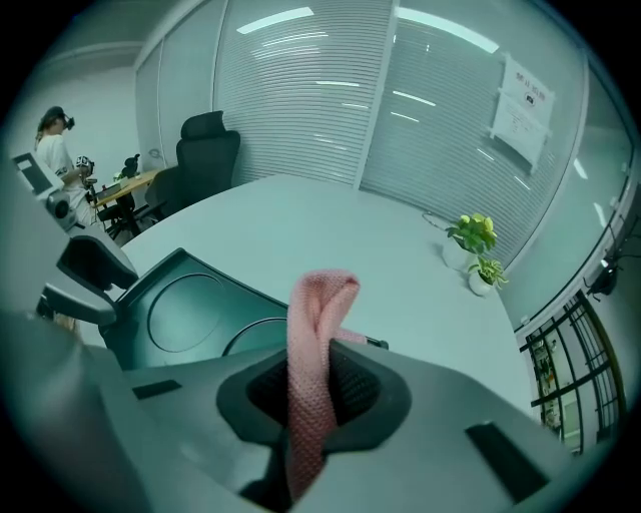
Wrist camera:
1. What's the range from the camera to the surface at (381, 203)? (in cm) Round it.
59 cm
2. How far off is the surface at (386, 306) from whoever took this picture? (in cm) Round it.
22 cm
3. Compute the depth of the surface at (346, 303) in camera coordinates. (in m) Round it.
0.10 m
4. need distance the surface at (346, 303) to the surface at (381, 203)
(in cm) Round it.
61 cm
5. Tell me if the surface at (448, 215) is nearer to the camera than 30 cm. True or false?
false
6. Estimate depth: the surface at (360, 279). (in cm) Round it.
25 cm
